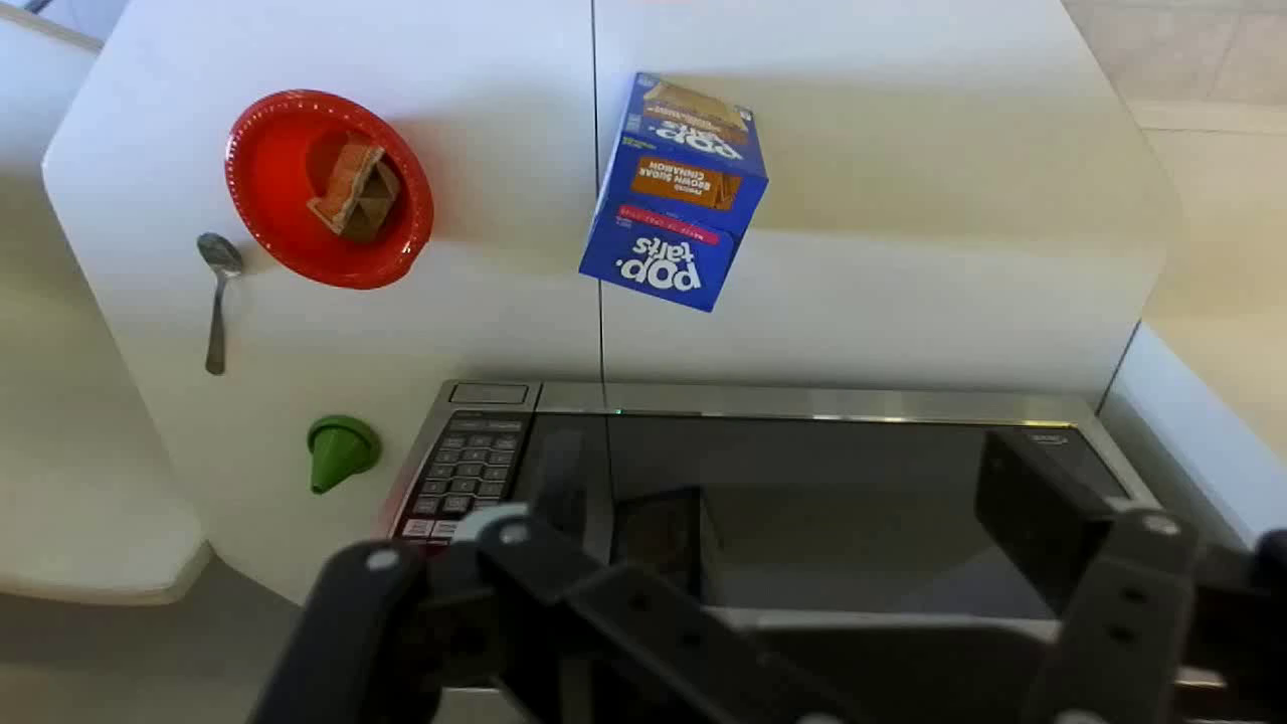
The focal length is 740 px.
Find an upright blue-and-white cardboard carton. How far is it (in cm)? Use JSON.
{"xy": [674, 195], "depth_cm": 43.2}
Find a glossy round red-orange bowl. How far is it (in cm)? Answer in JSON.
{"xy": [277, 191], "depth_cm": 56.3}
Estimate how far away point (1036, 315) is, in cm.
61.3
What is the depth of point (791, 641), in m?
0.094
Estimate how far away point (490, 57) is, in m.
0.523
